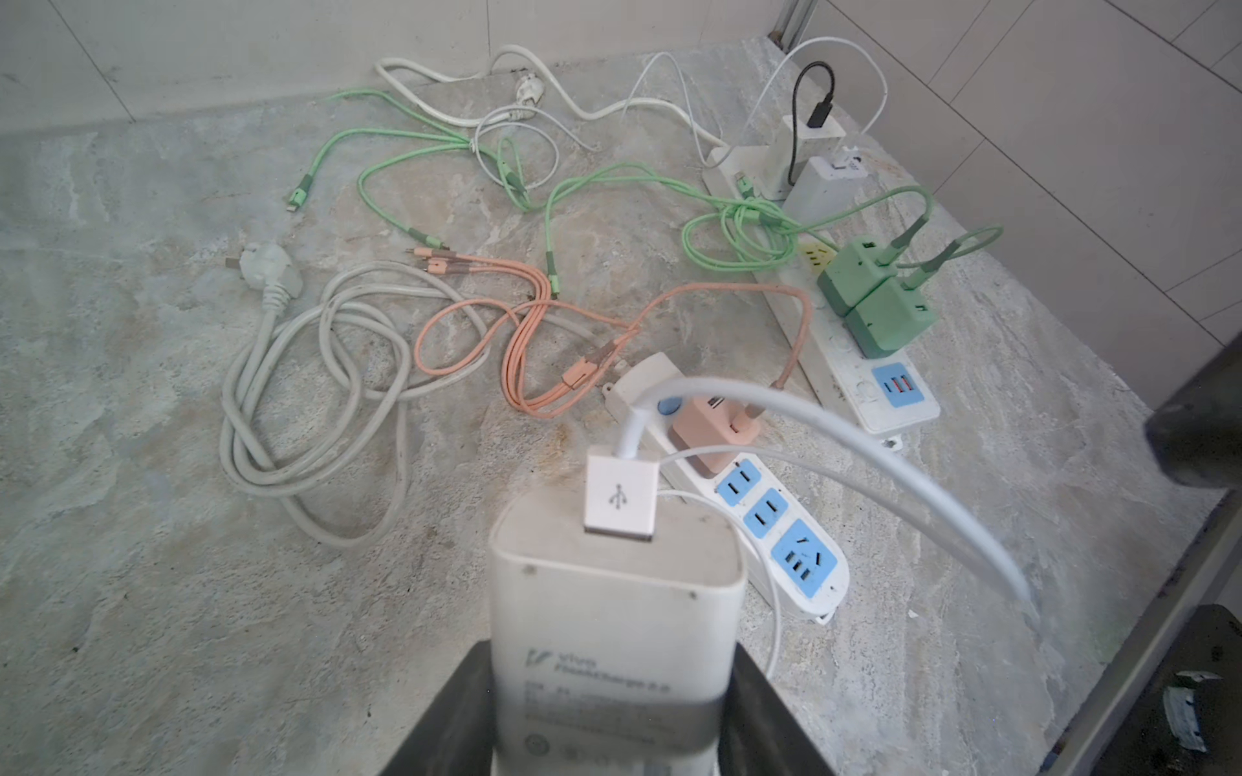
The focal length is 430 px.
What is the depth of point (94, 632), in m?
0.21
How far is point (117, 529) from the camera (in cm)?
23.2
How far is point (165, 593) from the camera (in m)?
0.22
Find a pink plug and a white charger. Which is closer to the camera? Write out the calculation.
Pink plug: at (708, 429), depth ≈ 26.6 cm
White charger: at (614, 605), depth ≈ 7.0 cm
Compare the depths: 7.0 < 26.6
Closer to the camera: white charger
